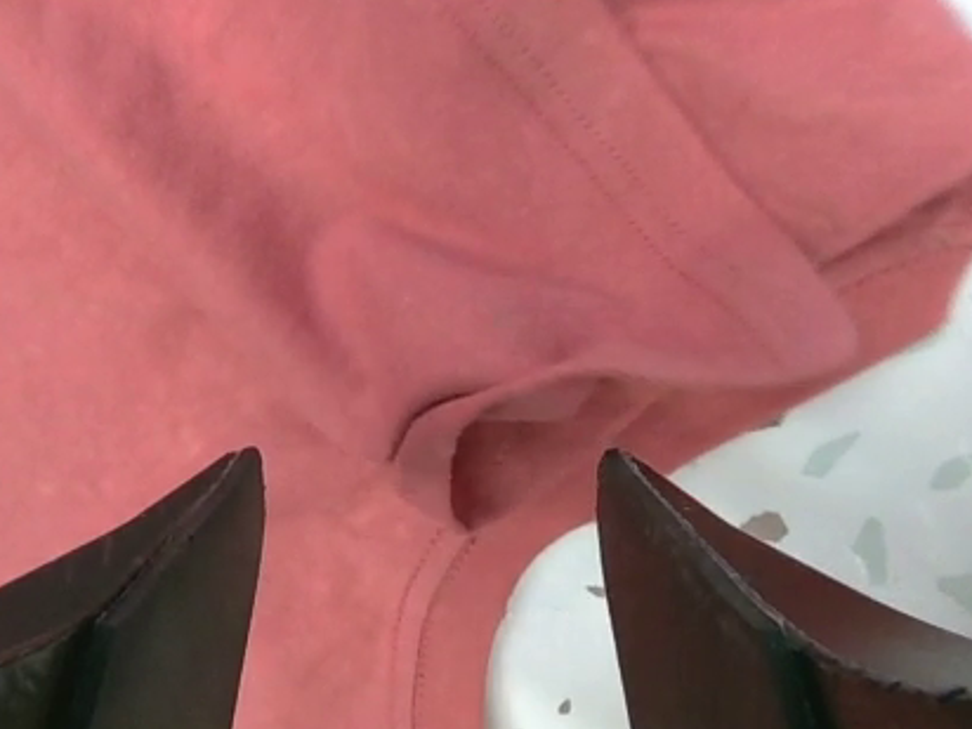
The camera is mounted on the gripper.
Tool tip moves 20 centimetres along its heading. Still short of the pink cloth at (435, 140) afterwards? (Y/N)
N
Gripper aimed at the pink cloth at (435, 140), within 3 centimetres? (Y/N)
Y
